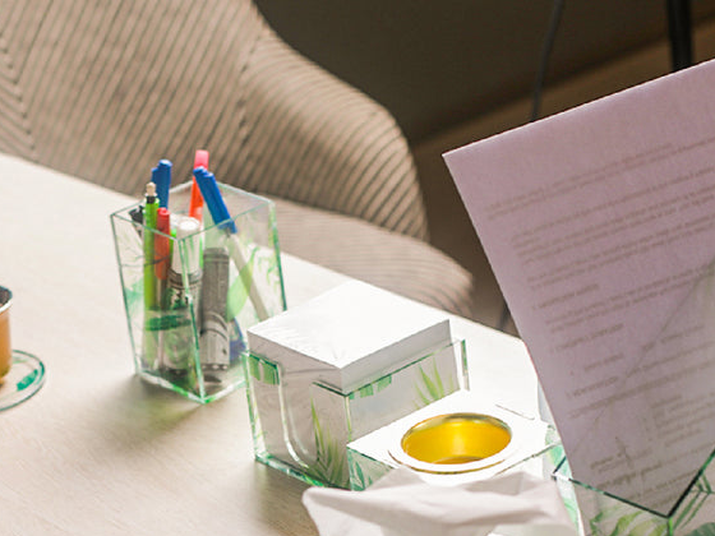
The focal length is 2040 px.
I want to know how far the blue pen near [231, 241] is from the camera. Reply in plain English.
119.5 centimeters.
